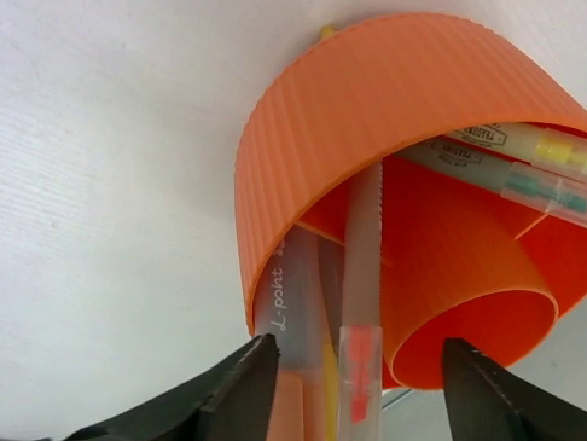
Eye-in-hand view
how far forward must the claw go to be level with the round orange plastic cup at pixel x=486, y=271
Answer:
14mm
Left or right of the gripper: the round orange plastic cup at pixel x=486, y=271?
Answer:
Right
